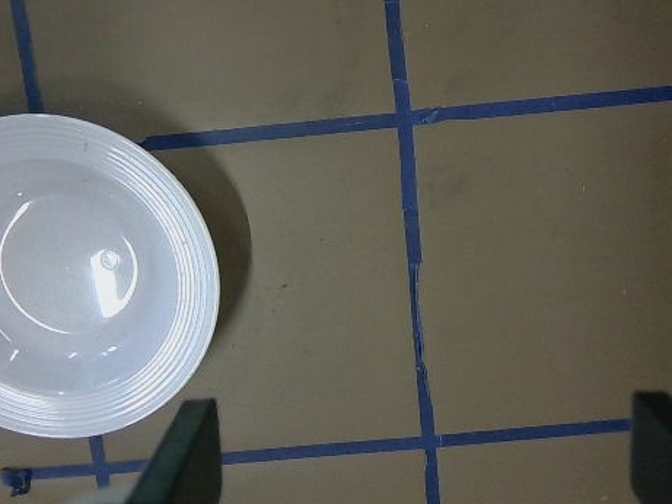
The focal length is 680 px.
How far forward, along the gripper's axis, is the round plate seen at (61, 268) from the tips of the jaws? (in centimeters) 30.8cm
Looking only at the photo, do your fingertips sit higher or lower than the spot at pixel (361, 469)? higher
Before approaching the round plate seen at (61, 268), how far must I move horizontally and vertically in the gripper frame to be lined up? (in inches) 9.0in left, 1.9in down
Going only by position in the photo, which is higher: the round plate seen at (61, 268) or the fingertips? the round plate seen at (61, 268)
